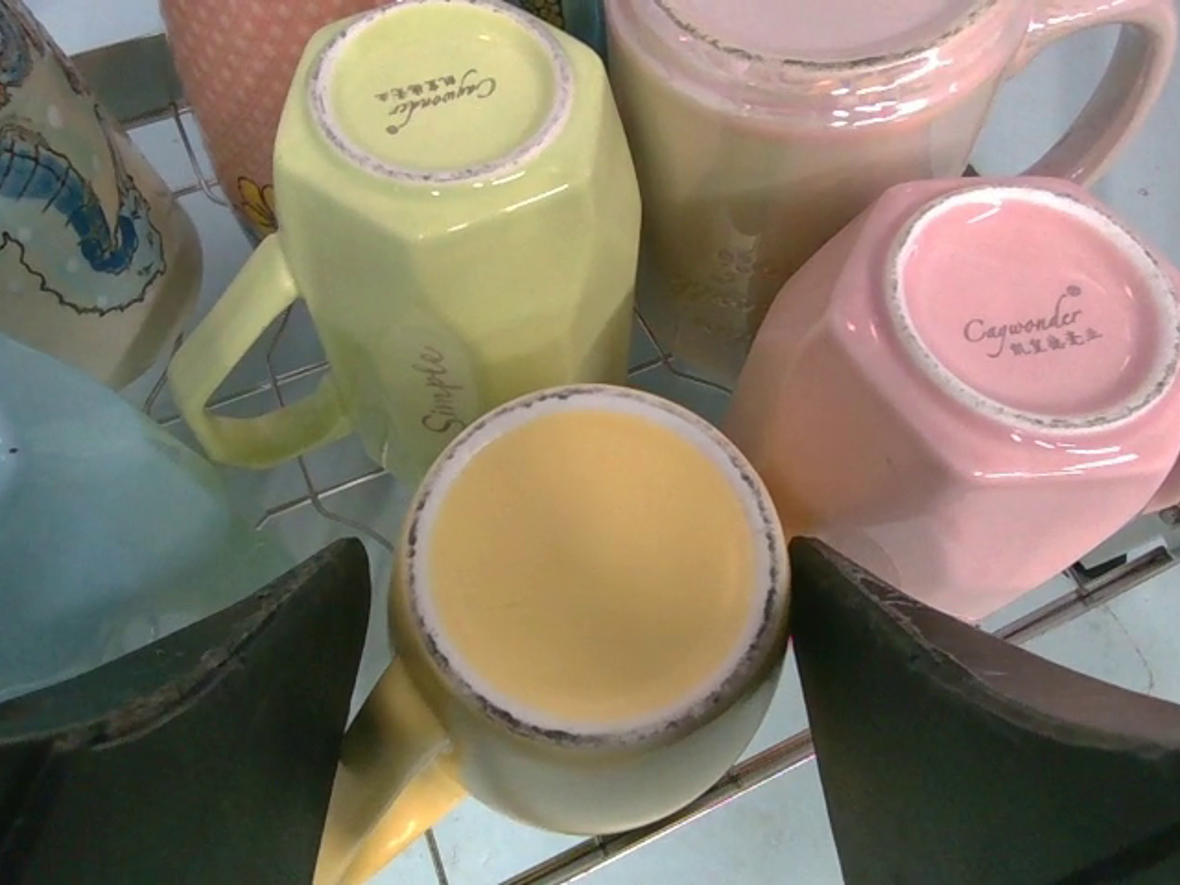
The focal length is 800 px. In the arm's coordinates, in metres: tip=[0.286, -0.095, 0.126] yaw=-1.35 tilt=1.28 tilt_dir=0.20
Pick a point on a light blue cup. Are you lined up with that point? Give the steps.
Light blue cup: pixel (28, 535)
Where the gripper would land if lowered straight down: (580, 539)
Gap right in the picture ≈ -0.084 m
Gap up in the picture ≈ -0.008 m
Picture right, in the arm's axes = (cos(yaw), sin(yaw)) = (cos(-1.35), sin(-1.35)) = (0.219, -0.976)
Picture up, in the arm's axes = (-sin(yaw), cos(yaw)) = (0.976, 0.219)
Move = gap right × picture right + gap up × picture up = -0.084 × (0.219, -0.976) + (-0.008) × (0.976, 0.219) = (-0.026, 0.080) m
Target = tip + move = (0.286, -0.095) + (-0.026, 0.080) = (0.260, -0.015) m
Length of the move = √((-0.026)² + 0.080²) = 0.084 m
Lined up (within 0.02 m)? 0.084 ≥ 0.02, so no
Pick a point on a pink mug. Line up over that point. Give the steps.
Pink mug: pixel (961, 419)
Where the gripper would land if lowered straight down: (580, 539)
Gap right in the picture ≈ 0.055 m
Gap up in the picture ≈ 0.007 m
Picture right, in the arm's axes = (cos(yaw), sin(yaw)) = (cos(-1.35), sin(-1.35)) = (0.219, -0.976)
Picture up, in the arm's axes = (-sin(yaw), cos(yaw)) = (0.976, 0.219)
Move = gap right × picture right + gap up × picture up = 0.055 × (0.219, -0.976) + 0.007 × (0.976, 0.219) = (0.019, -0.052) m
Target = tip + move = (0.286, -0.095) + (0.019, -0.052) = (0.305, -0.147) m
Length of the move = √(0.019² + (-0.052)²) = 0.055 m
Lined up before the move (within 0.02 m)? 0.055 ≥ 0.02, so no
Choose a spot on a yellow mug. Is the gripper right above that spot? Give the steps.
Yellow mug: pixel (570, 696)
Where the gripper would land if lowered straight down: (580, 539)
Gap right in the picture ≈ -0.003 m
Gap up in the picture ≈ -0.031 m
Picture right, in the arm's axes = (cos(yaw), sin(yaw)) = (cos(-1.35), sin(-1.35)) = (0.219, -0.976)
Picture up, in the arm's axes = (-sin(yaw), cos(yaw)) = (0.976, 0.219)
Move = gap right × picture right + gap up × picture up = -0.003 × (0.219, -0.976) + (-0.031) × (0.976, 0.219) = (-0.031, -0.004) m
Target = tip + move = (0.286, -0.095) + (-0.031, -0.004) = (0.255, -0.099) m
Length of the move = √((-0.031)² + (-0.004)²) = 0.031 m
Lined up (within 0.02 m)? 0.031 ≥ 0.02, so no
